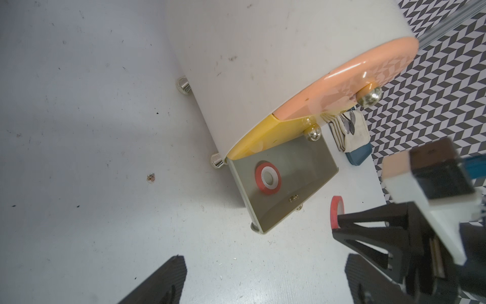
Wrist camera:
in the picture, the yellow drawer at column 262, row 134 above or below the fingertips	above
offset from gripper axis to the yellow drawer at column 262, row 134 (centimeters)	right 1 and up 4
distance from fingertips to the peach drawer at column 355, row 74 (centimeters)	12
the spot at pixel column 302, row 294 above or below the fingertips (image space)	below
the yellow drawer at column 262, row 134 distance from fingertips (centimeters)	9
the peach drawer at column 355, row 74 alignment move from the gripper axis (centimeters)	right 7 and up 8
